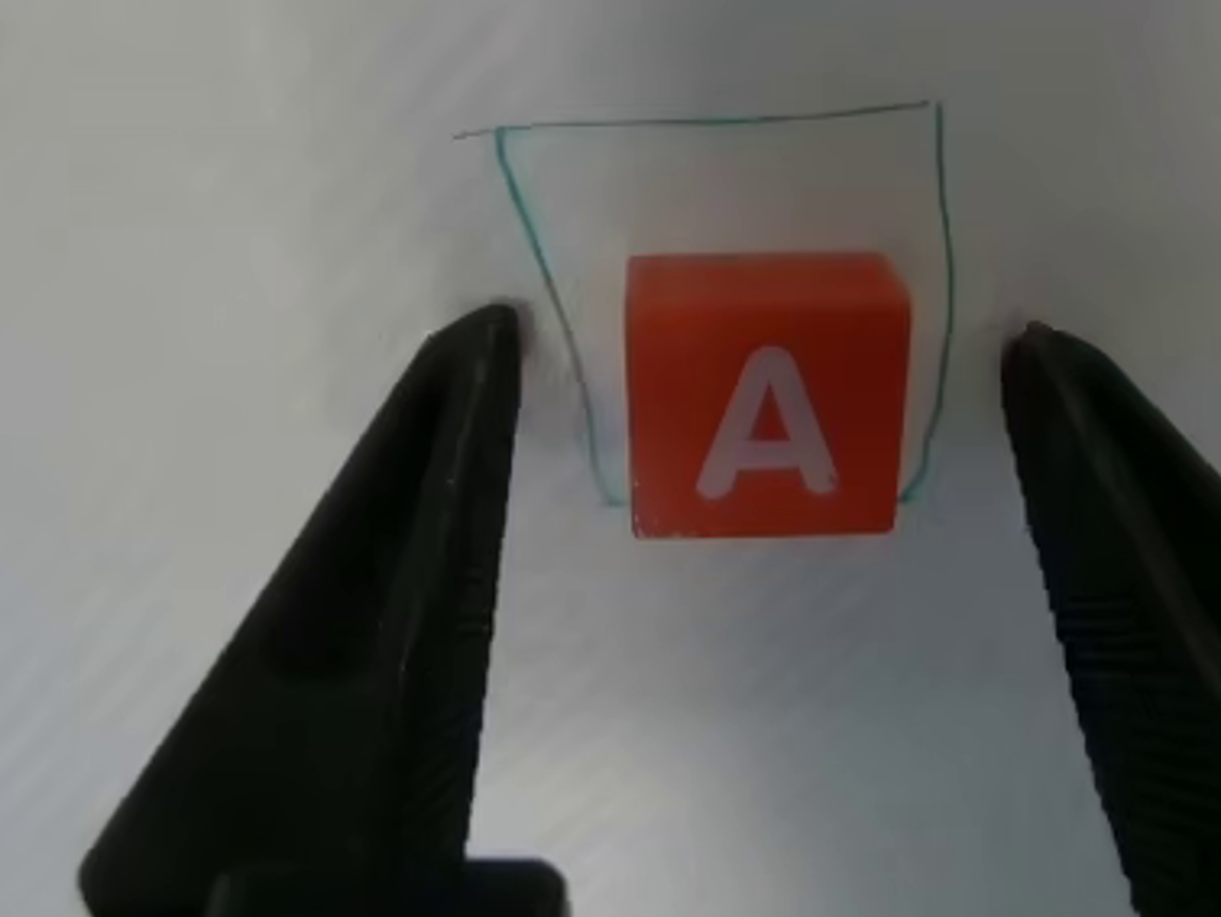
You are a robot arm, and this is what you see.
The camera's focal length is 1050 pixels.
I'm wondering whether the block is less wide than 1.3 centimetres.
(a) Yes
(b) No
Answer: (b) No
